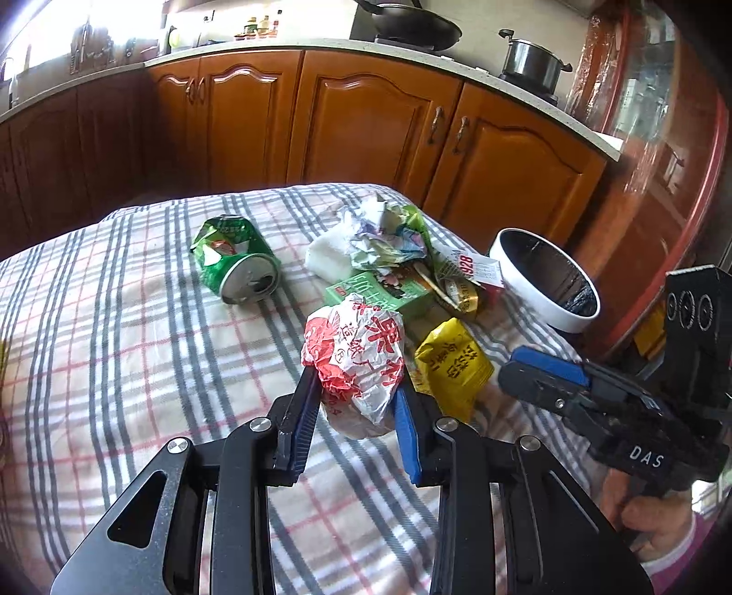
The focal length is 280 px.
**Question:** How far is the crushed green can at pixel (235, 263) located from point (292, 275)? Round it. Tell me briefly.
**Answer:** Around 0.08 metres.

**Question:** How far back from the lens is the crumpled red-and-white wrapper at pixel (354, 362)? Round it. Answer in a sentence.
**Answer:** The depth is 0.10 metres.

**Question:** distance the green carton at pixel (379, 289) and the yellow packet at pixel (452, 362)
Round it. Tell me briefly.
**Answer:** Straight line: 0.09 metres.

